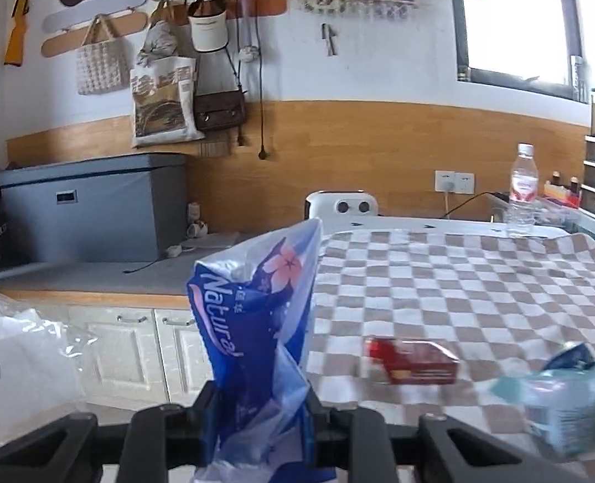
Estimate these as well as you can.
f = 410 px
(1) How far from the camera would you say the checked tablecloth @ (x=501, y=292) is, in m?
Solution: around 0.573 m
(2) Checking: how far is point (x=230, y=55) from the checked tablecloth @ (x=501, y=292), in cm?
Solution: around 138.0 cm
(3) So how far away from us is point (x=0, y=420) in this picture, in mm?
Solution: around 177 mm
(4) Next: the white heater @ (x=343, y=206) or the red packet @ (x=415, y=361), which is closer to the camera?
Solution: the red packet
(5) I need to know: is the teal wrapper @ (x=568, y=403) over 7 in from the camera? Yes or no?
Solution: yes
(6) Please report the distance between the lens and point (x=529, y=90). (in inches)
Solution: around 58.8 in
